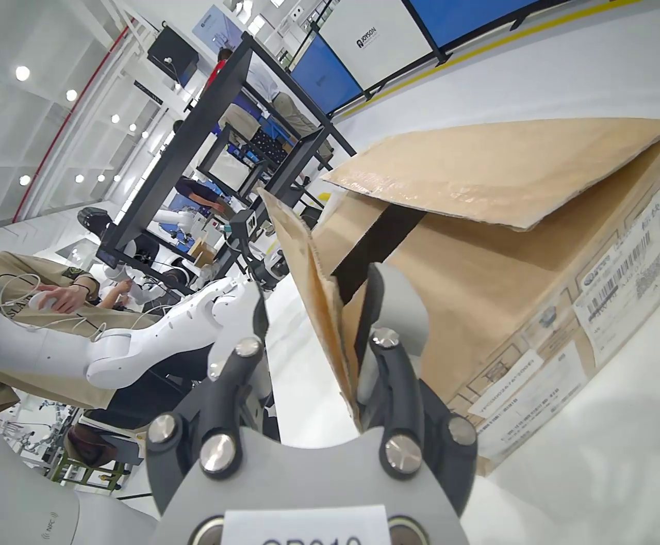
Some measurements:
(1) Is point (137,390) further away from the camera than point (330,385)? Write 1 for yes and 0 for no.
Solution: 1
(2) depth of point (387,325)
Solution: Point (387,325) lies at roughly 9.0 cm from the camera.
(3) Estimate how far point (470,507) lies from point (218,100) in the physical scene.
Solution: The vector from point (218,100) to point (470,507) has a length of 106.9 cm.
